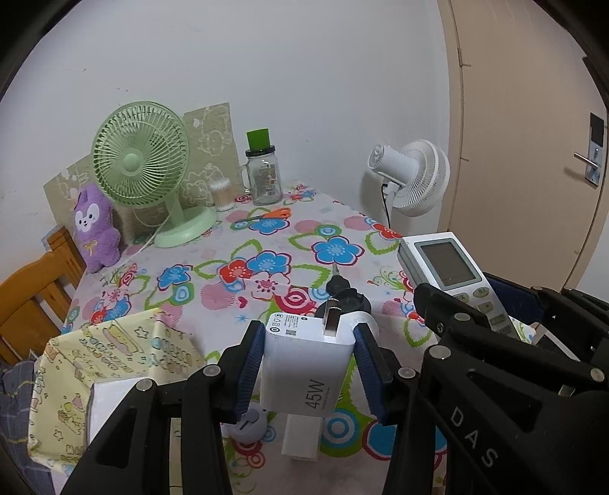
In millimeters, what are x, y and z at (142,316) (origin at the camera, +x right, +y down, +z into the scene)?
(-145, 45, 166)

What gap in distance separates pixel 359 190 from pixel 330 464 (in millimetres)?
875

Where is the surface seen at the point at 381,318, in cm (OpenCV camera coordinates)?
(8.8, 6.2, 26.1)

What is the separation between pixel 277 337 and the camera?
10.8 centimetres

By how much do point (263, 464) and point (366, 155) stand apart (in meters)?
0.908

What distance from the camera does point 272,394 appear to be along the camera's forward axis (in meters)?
0.117

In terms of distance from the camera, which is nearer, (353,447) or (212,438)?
(212,438)

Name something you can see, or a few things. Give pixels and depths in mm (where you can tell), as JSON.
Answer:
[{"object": "flowered table", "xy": [267, 244], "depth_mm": 414}, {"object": "white floor fan", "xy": [411, 175], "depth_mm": 679}, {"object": "remote", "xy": [449, 270], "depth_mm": 121}, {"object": "black screwdriver", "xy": [337, 283], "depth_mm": 309}, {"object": "yellow patterned box", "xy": [103, 373]}, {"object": "green desk fan", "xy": [141, 168], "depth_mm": 309}]

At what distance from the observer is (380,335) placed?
24.3 centimetres

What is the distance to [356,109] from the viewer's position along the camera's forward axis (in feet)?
2.185

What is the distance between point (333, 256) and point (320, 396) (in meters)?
0.267

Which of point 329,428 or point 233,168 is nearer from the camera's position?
point 329,428

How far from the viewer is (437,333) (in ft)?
0.294

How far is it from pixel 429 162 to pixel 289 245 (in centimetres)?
56.1

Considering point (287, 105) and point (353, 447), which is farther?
point (287, 105)

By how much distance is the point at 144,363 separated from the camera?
0.612 ft

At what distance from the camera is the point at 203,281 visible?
0.345m

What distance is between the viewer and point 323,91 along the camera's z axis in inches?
23.04
